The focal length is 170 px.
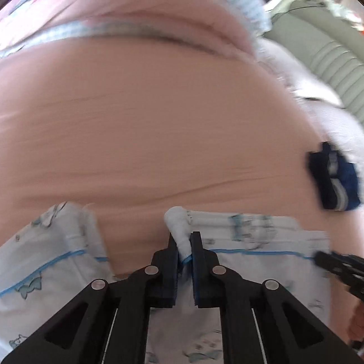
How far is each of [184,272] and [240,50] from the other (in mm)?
529

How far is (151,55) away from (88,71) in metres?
0.128

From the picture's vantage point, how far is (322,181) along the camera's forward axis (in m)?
0.208

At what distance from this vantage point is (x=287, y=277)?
134 mm

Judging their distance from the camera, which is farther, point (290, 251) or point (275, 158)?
point (275, 158)

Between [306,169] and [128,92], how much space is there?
28.1 cm

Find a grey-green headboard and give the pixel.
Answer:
(354, 84)

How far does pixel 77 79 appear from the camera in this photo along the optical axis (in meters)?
0.189

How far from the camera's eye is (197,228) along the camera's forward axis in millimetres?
129

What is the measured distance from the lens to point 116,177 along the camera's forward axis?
0.137 metres

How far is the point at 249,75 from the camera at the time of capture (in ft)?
1.124

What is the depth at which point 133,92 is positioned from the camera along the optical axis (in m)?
0.197

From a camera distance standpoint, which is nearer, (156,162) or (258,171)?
(156,162)

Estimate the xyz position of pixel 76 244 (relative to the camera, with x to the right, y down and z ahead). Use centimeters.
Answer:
(-7.4, 4.3, 10.0)

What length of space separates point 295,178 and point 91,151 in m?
0.248

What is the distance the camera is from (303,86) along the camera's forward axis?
40.5 cm

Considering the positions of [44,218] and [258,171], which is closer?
[44,218]

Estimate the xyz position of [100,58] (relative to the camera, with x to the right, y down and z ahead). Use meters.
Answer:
(-0.147, -0.225, 0.230)
